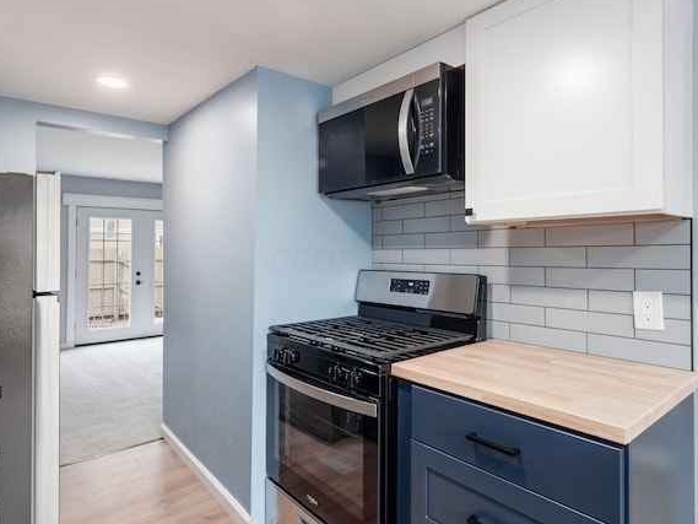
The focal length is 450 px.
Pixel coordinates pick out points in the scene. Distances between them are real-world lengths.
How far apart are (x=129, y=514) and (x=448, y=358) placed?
1.85 metres

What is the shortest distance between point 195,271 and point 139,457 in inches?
50.4

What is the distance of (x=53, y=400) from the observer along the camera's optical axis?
1.97 metres

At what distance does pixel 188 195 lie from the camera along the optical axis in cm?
272

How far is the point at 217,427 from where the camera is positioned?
7.84 ft

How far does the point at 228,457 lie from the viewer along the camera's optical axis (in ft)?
7.50

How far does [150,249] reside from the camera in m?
6.32

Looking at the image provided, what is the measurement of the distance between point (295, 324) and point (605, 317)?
1312 millimetres

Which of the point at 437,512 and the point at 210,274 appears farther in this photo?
the point at 210,274

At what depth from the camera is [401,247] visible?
7.69 ft

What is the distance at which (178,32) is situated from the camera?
1.77 meters

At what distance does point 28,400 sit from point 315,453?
3.95 feet

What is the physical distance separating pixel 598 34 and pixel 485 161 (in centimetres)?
48

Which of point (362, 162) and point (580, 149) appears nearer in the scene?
point (580, 149)

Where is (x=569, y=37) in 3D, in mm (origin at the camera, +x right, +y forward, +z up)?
(672, 1361, 683)

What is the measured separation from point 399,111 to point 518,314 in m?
0.96

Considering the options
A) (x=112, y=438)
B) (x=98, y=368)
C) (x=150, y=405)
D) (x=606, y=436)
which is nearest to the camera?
(x=606, y=436)

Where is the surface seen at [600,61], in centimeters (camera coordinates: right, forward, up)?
(73, 129, 58)

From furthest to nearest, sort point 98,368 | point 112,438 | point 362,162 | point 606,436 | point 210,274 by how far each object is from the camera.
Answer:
point 98,368
point 112,438
point 210,274
point 362,162
point 606,436

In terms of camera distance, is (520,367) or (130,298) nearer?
(520,367)

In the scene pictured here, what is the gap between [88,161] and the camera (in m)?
4.75

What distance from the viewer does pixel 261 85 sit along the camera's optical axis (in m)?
2.09

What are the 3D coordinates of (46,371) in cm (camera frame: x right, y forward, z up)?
(-132, 195, -47)
